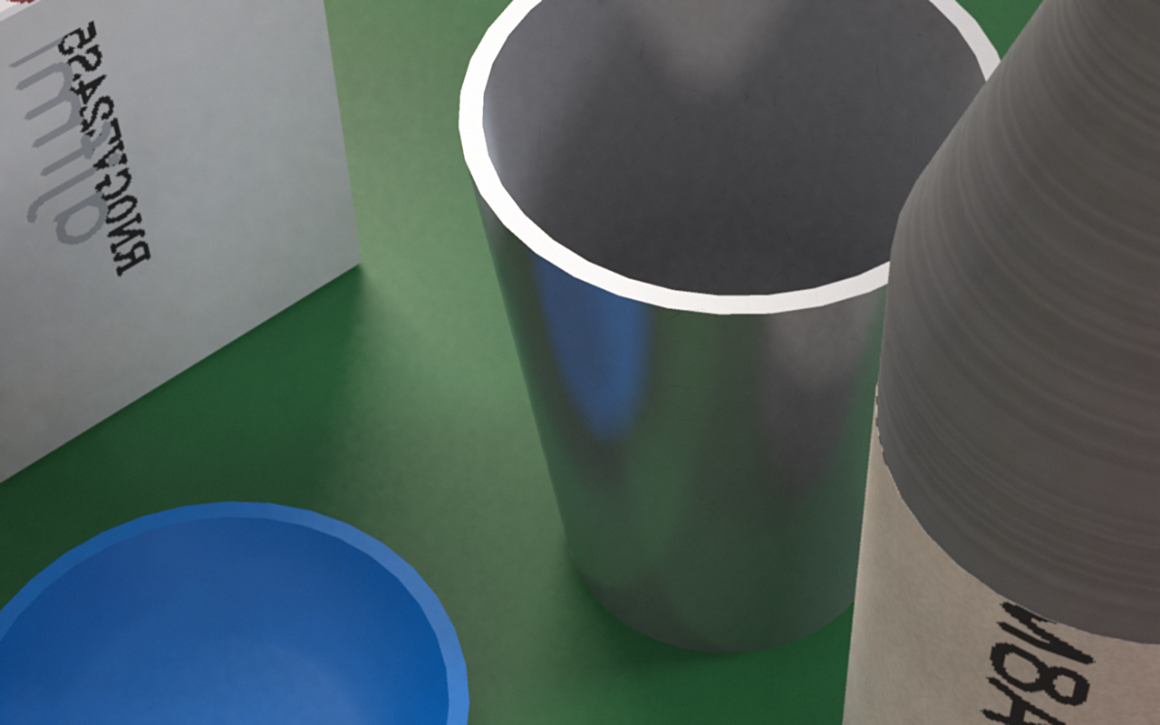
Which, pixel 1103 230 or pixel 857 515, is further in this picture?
pixel 857 515

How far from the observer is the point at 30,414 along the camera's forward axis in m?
0.410

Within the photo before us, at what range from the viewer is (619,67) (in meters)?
0.366

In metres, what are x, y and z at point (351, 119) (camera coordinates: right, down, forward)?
(-0.044, -0.046, 0.469)

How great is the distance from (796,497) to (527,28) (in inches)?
3.01

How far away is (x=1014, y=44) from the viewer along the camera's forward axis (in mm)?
241

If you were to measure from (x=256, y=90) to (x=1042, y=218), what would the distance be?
0.196m

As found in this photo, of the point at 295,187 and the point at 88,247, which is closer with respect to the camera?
the point at 88,247

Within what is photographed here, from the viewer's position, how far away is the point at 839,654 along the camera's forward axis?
1.277 ft

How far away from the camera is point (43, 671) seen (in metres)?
0.382

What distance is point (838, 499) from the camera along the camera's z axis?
1.171 feet

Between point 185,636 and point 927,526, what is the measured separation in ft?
0.539

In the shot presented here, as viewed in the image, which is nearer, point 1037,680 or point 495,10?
point 1037,680

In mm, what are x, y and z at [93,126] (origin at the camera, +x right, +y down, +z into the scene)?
(-75, -36, 379)

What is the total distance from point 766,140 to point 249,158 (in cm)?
8.8

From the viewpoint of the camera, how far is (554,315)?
0.328 metres

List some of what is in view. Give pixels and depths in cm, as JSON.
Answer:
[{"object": "cup", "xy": [720, 198], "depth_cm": 38.9}]

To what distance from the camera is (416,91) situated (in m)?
0.474
